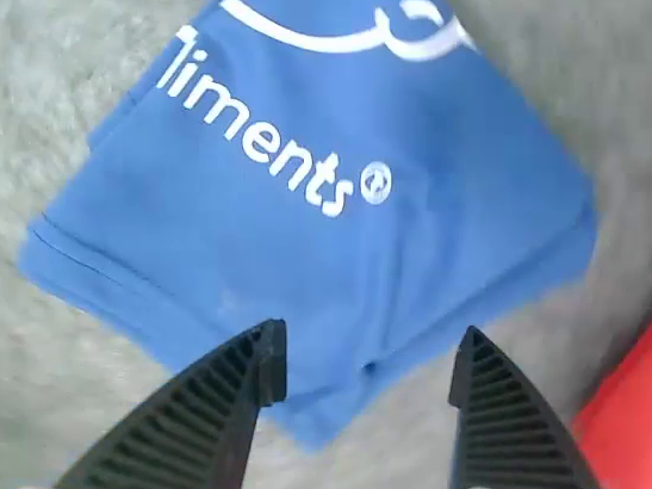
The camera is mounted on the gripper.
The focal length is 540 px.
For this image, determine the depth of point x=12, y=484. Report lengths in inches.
Looks like 10.2 in.
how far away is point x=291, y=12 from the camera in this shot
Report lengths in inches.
7.7 in.
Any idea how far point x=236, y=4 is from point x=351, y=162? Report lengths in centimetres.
Somewhere around 7.0 cm.
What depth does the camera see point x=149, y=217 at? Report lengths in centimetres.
Estimated at 21.8 cm.
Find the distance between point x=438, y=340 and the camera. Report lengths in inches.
About 9.1 in.
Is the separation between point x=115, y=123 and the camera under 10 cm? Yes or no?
No
